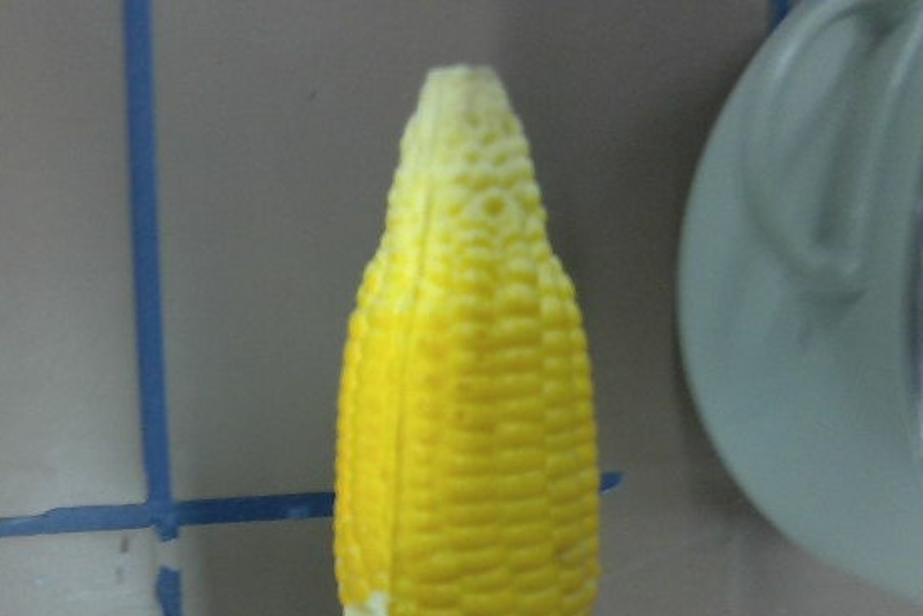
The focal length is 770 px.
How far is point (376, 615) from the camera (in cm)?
12.2
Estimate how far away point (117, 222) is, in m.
0.288
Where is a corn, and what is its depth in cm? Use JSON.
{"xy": [464, 550], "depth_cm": 11.6}
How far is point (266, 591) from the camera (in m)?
0.312
